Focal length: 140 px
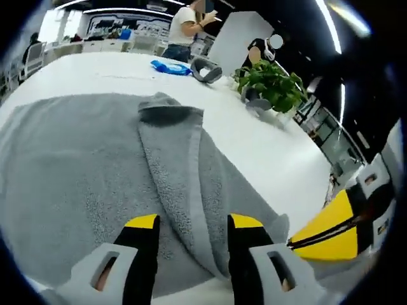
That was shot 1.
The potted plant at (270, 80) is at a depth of 48.7 cm.
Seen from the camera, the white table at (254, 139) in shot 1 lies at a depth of 34.2 cm.
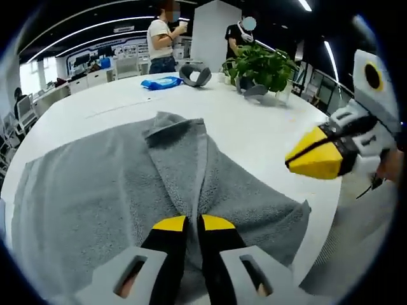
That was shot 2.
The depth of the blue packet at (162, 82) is 52.8 cm.
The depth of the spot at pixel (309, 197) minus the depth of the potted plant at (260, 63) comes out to -28.4 cm.
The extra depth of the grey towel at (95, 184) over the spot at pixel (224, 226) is 7.5 cm.
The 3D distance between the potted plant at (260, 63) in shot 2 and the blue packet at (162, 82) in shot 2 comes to 46.3 cm.
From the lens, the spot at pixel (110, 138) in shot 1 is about 16.1 cm away.
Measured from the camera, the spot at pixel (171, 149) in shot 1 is 18.3 cm away.
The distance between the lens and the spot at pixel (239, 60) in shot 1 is 240.0 cm.
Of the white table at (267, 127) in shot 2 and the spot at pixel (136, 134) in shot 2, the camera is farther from the white table at (267, 127) in shot 2.
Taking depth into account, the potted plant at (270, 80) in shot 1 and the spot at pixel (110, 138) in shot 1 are 64.8 cm apart.
